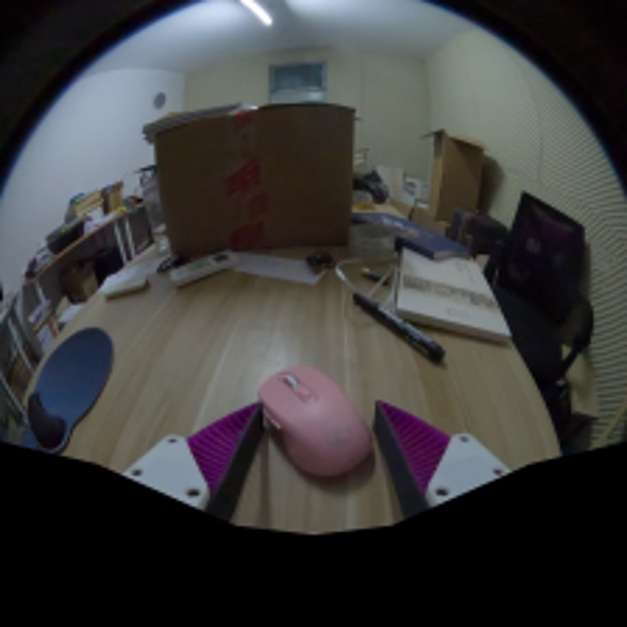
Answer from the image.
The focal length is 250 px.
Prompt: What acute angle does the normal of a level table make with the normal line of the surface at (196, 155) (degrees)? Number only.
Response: 89

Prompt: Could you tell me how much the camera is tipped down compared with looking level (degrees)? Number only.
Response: 37

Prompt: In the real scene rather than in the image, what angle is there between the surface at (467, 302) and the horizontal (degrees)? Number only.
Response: 1

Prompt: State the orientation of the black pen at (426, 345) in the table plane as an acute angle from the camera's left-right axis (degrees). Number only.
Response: 56

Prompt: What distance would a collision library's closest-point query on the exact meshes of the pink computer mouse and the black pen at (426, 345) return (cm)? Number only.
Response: 11.9

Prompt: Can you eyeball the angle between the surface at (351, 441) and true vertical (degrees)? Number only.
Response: 61

